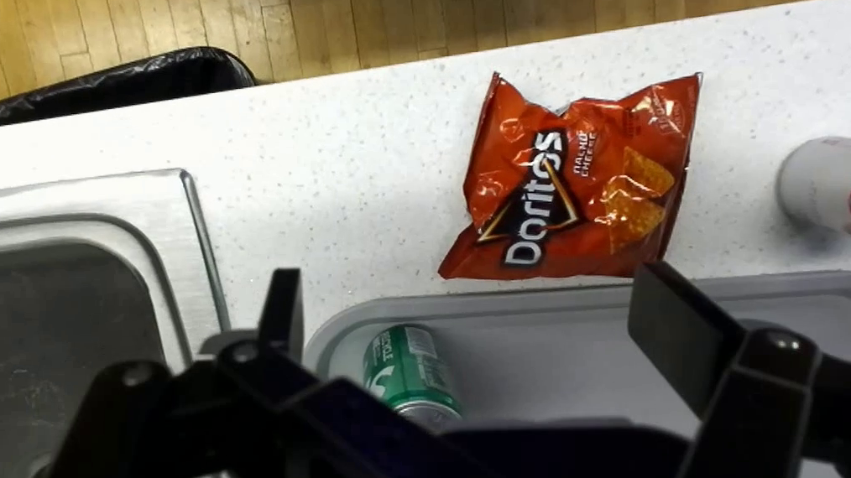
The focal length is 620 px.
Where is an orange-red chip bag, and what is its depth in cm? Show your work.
Location: (576, 174)
Endpoints: (466, 176), (684, 177)
Size in pixels = sqrt((684 - 466)^2 + (177 - 176)^2) = 218 px
Real size: about 12.6 cm
Depth = focal length * real size / size in pixels = 620 * 12.6 / 218 = 35.8 cm
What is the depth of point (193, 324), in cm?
41.2
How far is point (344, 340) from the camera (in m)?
0.416
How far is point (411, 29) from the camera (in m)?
1.158
